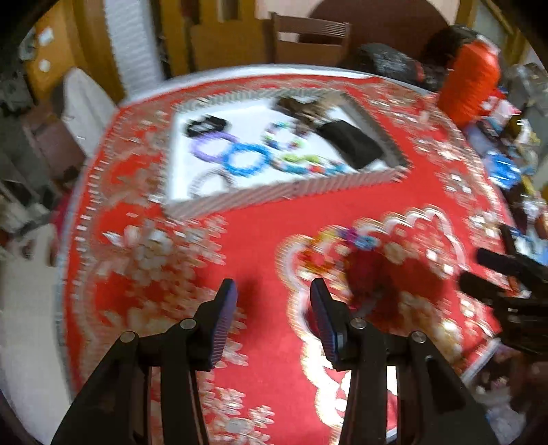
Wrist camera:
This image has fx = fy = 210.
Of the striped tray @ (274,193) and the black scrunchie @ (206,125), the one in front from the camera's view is the striped tray.
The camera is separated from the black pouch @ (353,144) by 27.3 cm.
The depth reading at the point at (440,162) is 32.5 cm.
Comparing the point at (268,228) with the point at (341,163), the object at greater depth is the point at (341,163).
